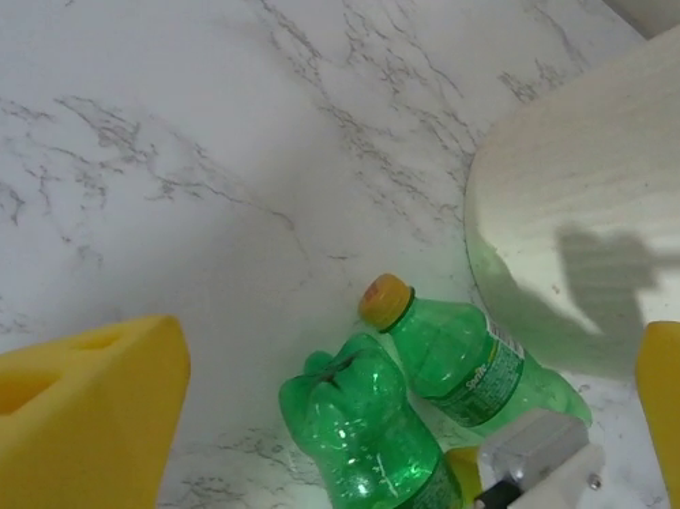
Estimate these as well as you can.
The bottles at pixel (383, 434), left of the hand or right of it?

Left.

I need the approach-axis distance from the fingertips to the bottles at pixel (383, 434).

98 mm.

